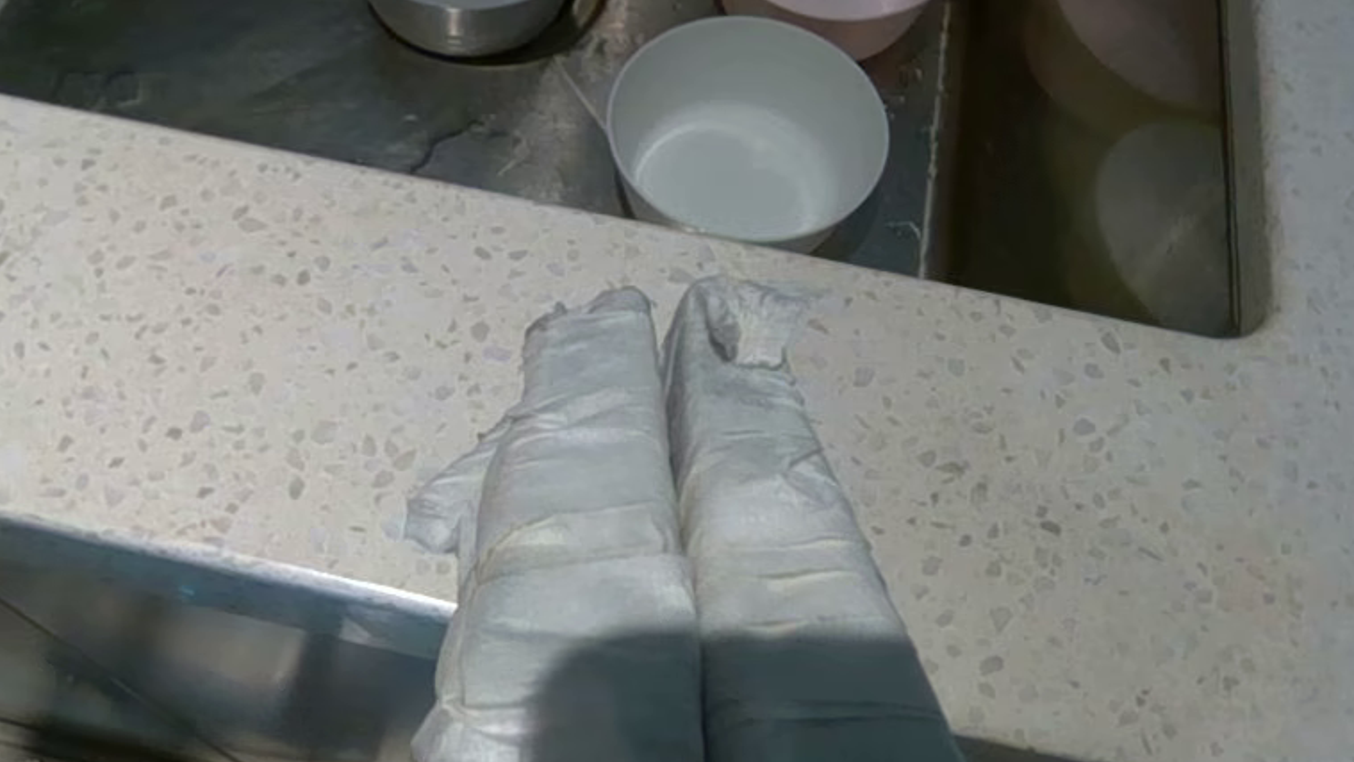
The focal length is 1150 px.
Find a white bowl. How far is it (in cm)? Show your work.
Location: (748, 120)
Edge pixels: (609, 103), (885, 153)
Apparent span = √((885 − 609)² + (153 − 103)²) = 280 px
Real span ≈ 12.6 cm
Distance = focal length × real span / apparent span = 1150 × 12.6 / 280 = 51.8 cm
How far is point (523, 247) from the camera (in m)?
0.26
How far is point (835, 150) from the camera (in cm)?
53.0
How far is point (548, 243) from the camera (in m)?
0.26
